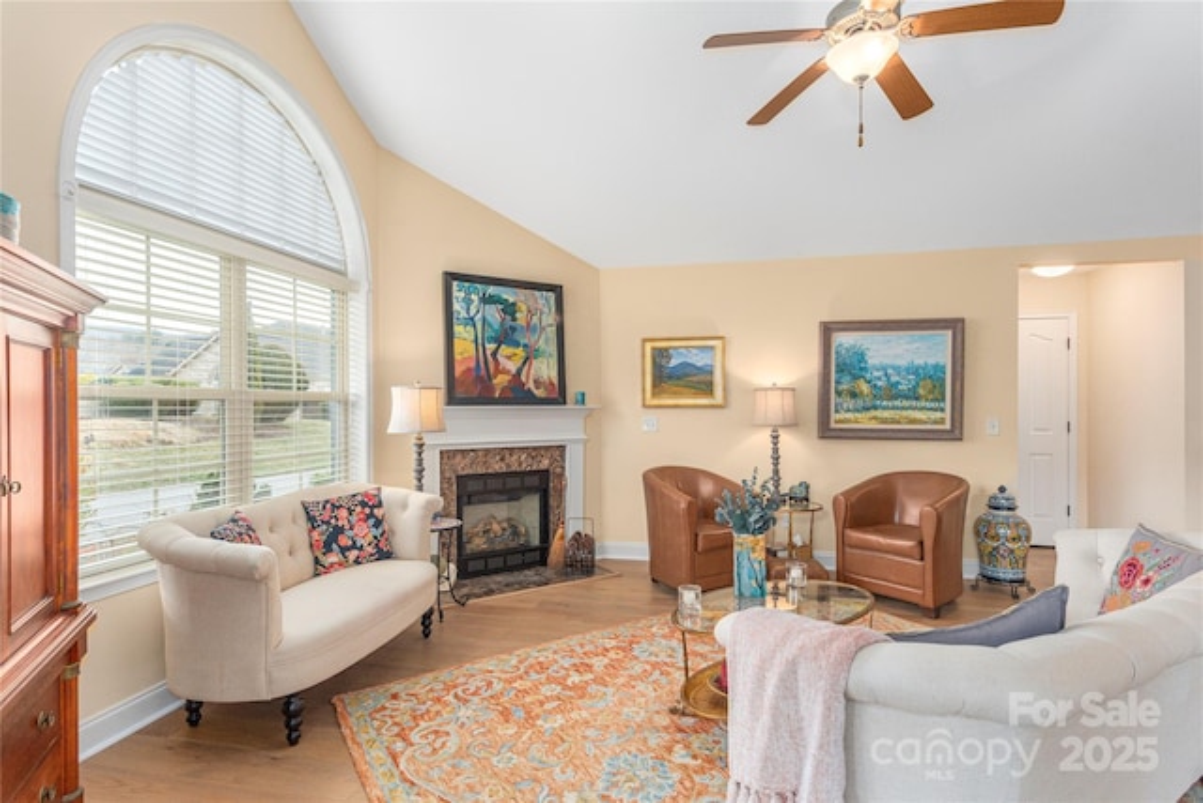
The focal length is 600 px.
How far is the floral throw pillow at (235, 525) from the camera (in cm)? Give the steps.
Edge pixels: (209, 534), (260, 538)
True size ~ 23.0 cm
Size in pixels = sqrt((260 - 209)**2 + (538 - 534)**2) = 51 px
Distance = focal length * true size / size in pixels = 600 * 23.0 / 51 = 270.6 cm
